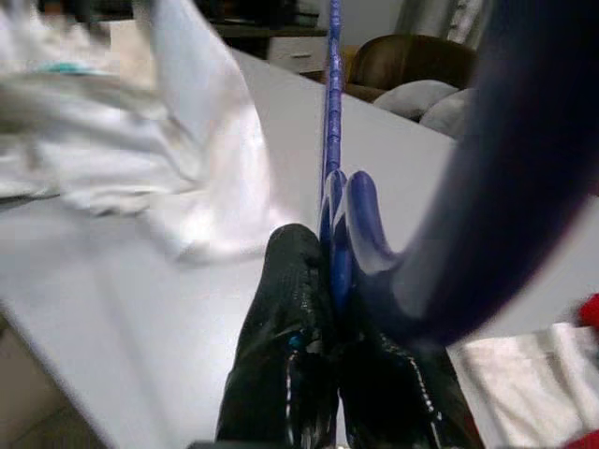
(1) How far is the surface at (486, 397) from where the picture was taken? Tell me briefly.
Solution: Depth: 20.6 centimeters.
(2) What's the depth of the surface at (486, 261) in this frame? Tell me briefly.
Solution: Looks like 7.3 centimeters.
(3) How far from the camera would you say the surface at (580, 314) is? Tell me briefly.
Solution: About 28.8 centimeters from the camera.
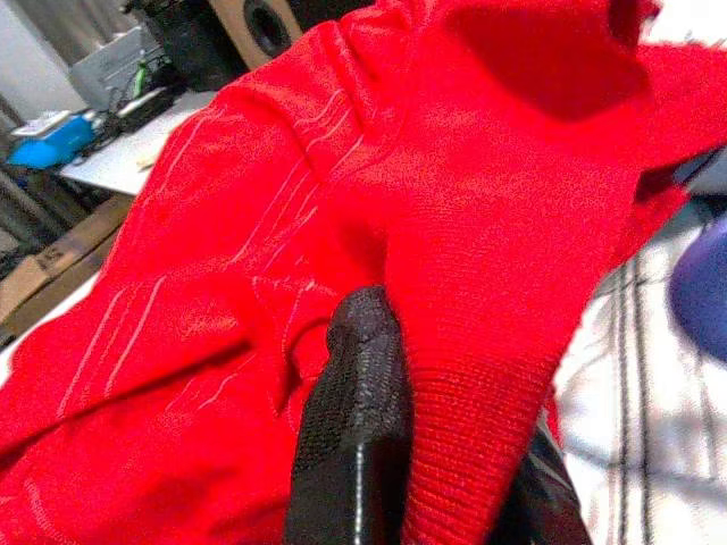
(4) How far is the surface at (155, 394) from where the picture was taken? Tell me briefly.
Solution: Depth: 12.0 centimeters.
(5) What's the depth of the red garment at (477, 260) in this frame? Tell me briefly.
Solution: Looks like 6.7 centimeters.
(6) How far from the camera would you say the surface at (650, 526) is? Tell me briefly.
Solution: About 12.8 centimeters from the camera.
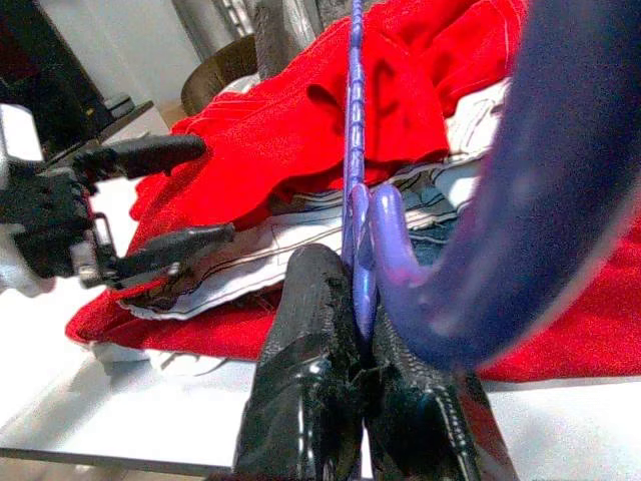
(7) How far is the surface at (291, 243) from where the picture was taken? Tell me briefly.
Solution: Depth: 27.6 centimeters.
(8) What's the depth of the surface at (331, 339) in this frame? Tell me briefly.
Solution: Looks like 6.1 centimeters.
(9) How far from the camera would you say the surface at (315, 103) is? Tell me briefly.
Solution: About 25.7 centimeters from the camera.
